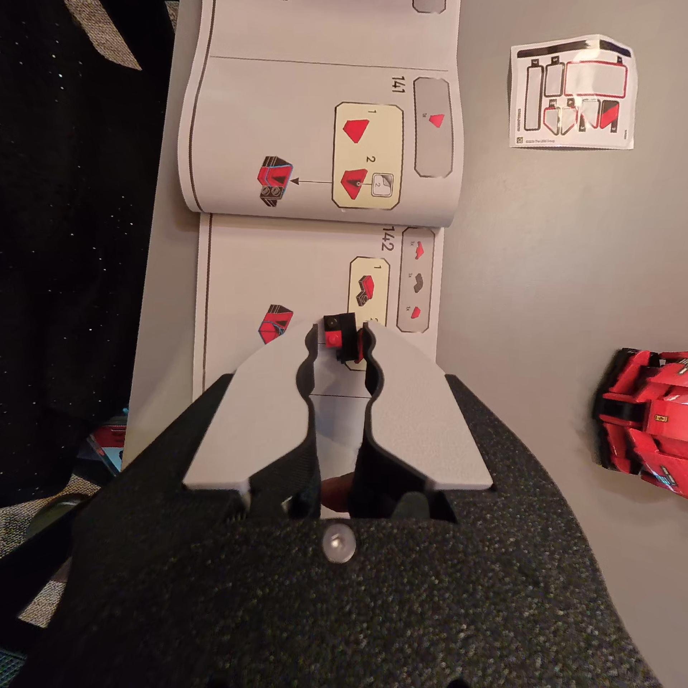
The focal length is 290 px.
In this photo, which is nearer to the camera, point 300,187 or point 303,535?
point 303,535

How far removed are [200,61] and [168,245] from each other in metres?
0.087

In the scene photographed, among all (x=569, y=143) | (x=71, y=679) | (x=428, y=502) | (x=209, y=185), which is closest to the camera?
(x=71, y=679)

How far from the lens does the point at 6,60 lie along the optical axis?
0.449 feet

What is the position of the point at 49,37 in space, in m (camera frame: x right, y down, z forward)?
(-0.153, -0.160, 0.150)

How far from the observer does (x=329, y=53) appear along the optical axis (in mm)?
141

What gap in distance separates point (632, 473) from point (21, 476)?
1.160ft

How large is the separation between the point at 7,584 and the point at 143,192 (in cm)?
34.8

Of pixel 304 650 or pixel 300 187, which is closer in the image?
pixel 304 650

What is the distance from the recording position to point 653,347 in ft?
0.503

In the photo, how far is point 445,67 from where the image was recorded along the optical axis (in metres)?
0.141

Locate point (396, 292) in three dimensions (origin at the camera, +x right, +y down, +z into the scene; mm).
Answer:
(28, -27, 151)

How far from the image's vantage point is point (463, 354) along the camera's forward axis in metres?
0.153

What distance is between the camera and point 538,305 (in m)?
0.153

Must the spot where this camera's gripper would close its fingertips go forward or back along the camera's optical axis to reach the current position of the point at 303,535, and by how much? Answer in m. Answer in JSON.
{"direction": "back", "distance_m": 0.093}

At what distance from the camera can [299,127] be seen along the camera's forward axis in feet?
0.423

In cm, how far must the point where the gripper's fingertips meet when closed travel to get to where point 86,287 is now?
15.1

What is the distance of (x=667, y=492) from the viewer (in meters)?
0.154

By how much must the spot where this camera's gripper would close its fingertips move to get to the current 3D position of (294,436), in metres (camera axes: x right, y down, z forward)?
(-0.011, 0.032, -0.071)

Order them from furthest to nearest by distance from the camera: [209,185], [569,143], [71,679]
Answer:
[569,143] → [209,185] → [71,679]

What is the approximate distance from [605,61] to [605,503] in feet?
0.759

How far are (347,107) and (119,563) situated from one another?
0.172 meters

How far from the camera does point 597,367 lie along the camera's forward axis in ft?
0.503

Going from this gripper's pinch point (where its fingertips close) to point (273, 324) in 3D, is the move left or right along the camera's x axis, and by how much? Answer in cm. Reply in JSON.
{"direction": "left", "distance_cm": 3.5}

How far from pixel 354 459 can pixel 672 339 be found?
18.1cm

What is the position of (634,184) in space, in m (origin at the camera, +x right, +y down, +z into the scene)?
(0.154, -0.085, 0.153)

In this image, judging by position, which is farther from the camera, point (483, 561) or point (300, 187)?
point (300, 187)
